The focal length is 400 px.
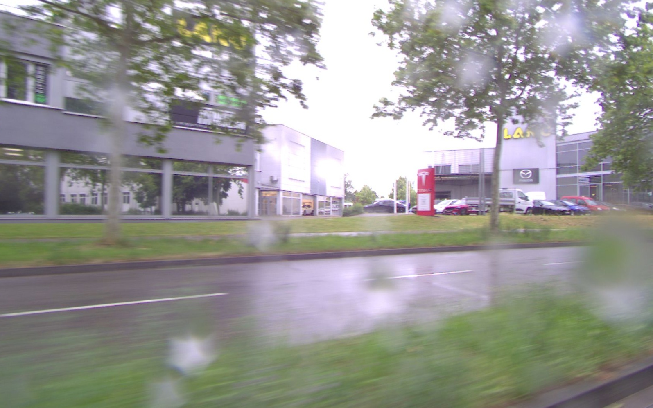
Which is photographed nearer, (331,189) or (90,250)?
(90,250)

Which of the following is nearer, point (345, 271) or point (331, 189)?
point (345, 271)

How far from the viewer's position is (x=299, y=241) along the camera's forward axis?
39.2 feet

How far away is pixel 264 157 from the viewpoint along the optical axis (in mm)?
48149

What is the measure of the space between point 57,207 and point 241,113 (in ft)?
32.9

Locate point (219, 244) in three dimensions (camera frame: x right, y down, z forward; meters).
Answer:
(-3.03, 1.10, 11.27)

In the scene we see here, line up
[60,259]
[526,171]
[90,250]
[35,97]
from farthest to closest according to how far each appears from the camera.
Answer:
[526,171] > [35,97] > [90,250] > [60,259]

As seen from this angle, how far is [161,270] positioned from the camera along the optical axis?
8752 millimetres

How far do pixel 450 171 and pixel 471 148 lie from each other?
6.00 meters

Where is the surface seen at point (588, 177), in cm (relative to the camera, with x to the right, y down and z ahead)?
(3435, -337, 5484)

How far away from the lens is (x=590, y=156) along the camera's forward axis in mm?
25545

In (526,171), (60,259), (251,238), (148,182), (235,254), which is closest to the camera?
(60,259)

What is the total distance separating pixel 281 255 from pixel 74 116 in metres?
13.3

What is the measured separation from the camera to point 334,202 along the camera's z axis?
65.7m

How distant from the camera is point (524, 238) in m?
16.2

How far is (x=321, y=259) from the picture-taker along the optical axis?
11029mm

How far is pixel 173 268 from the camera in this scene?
884 cm

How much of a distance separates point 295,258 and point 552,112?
15.4m

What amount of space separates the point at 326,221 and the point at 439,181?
1825 inches

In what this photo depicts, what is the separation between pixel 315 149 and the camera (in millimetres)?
57602

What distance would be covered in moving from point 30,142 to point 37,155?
630 mm

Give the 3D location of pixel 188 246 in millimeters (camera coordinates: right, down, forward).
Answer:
(-3657, 1076, 10458)

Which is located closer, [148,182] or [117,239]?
[117,239]
